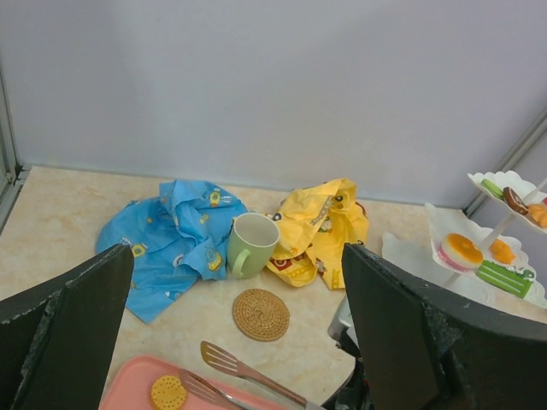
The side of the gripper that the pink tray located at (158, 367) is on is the left.
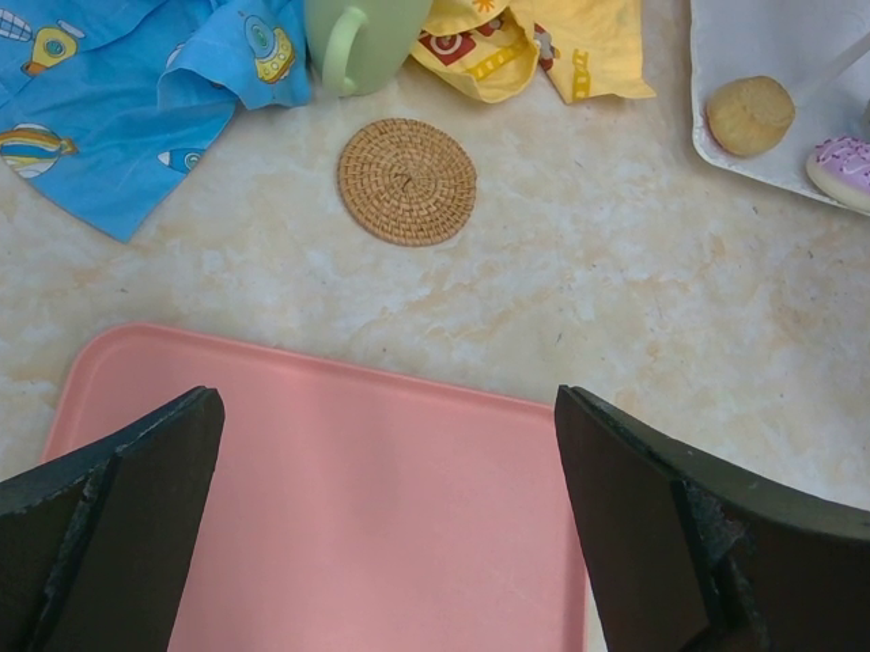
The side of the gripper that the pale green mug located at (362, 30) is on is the left.
